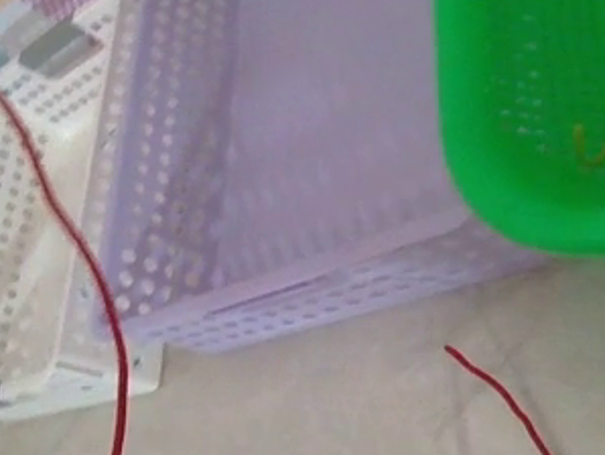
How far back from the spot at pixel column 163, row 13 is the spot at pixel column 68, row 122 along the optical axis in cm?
17.3 centimeters farther.
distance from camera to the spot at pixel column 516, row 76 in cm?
Maybe 31.4 centimeters.
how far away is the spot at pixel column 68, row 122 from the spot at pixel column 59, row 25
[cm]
About 11.9 centimeters apart.
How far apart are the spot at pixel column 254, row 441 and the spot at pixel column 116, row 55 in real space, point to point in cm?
approx 27.8 centimeters
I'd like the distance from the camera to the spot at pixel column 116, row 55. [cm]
55.2 centimeters, roughly.
